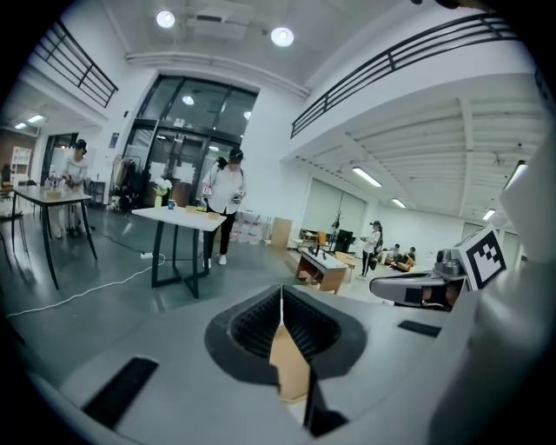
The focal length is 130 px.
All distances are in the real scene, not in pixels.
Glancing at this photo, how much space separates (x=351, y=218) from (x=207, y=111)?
6.351 m

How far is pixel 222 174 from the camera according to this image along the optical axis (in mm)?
1487

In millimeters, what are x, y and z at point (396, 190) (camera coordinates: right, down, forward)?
(3877, -1006, 3478)

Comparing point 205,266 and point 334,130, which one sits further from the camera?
point 334,130

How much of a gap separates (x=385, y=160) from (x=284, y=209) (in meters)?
2.884

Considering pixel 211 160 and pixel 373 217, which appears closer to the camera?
pixel 211 160

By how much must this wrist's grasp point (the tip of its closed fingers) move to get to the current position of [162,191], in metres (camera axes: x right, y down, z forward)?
(-1.011, -0.302, 0.770)

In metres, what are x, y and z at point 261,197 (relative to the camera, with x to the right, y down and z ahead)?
(-0.501, -0.638, 3.551)

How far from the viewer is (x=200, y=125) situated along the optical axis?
281.1 cm

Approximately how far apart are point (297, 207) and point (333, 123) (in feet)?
8.681

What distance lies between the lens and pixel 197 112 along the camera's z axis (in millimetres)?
2700

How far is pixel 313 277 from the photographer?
180.7 centimetres

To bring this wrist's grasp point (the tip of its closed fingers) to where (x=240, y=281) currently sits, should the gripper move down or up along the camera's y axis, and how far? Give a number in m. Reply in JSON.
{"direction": "down", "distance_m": 0.699}

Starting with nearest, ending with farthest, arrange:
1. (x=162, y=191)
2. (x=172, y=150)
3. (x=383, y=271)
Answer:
1. (x=162, y=191)
2. (x=172, y=150)
3. (x=383, y=271)

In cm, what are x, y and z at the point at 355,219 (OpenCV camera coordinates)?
(328.3, -6.2, 525.4)

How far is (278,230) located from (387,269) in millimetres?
4438

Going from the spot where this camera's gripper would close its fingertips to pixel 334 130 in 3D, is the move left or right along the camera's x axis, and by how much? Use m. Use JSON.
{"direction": "right", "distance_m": 0.825}

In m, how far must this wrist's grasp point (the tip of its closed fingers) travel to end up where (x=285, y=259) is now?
2.792

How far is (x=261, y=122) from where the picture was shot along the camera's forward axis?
124.99 inches

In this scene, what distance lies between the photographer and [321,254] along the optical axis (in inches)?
76.75

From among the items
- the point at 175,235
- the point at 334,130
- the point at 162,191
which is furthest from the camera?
the point at 334,130

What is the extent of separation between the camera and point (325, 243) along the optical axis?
439.9 centimetres

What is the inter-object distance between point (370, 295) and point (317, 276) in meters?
1.524

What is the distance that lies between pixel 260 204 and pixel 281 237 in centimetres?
118.7

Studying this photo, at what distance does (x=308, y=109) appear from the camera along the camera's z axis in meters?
2.696

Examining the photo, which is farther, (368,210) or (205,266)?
(368,210)

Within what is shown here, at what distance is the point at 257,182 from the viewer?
3437mm
